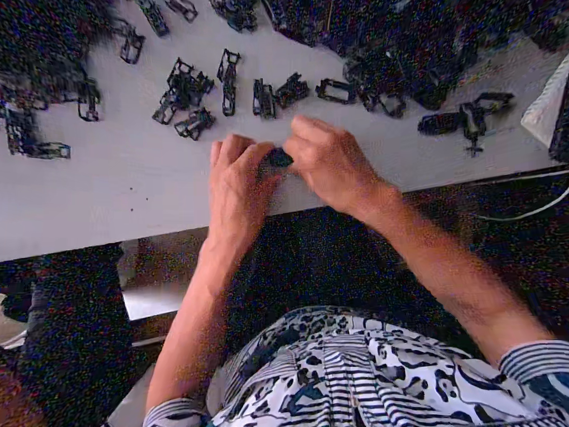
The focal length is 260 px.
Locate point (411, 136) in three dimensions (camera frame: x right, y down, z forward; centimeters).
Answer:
(16.8, -10.2, 33.8)

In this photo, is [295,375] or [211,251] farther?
[211,251]

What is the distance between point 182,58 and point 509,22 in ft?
1.304

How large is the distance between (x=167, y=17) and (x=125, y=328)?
0.621 metres

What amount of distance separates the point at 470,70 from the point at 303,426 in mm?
419

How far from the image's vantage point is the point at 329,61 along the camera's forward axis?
323 mm

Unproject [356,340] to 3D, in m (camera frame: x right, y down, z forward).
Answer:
(0.075, 0.132, 0.265)

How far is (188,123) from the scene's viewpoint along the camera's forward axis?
32.5 centimetres

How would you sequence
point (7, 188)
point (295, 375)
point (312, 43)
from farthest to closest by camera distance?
point (7, 188)
point (312, 43)
point (295, 375)

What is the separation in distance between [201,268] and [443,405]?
0.812 feet

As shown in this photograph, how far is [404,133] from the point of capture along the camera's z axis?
33.7 cm

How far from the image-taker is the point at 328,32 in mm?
313

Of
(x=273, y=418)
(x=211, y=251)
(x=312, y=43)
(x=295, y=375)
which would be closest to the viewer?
(x=273, y=418)

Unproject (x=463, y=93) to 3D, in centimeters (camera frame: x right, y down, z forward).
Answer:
(22.3, -15.0, 32.0)

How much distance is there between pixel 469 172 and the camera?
1.145ft

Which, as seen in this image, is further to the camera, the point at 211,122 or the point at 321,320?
the point at 321,320

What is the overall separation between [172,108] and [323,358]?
1.096 feet

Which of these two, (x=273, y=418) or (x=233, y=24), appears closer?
(x=273, y=418)

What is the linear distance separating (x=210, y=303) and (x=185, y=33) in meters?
0.339

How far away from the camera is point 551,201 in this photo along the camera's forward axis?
333 mm

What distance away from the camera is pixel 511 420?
165mm

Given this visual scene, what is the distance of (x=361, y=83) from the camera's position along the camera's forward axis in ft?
1.060

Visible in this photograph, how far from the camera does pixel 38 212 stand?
0.685 m
